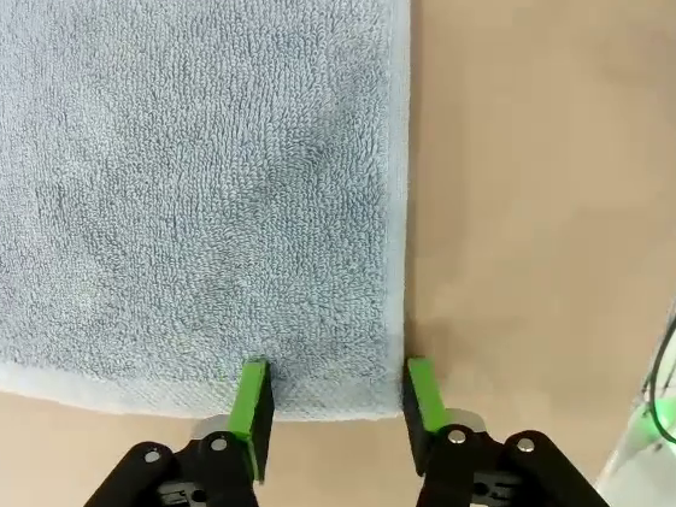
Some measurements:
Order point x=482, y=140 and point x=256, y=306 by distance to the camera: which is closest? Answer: Of point x=482, y=140 and point x=256, y=306, the camera is closer to point x=482, y=140.
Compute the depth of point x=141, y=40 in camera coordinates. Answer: The distance between the lens and point x=141, y=40 is 115 mm.
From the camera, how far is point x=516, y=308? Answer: The depth at point x=516, y=308 is 141 mm.
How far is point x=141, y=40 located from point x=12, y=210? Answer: Point x=12, y=210 lies at a distance from point x=141, y=40 of about 84 mm.
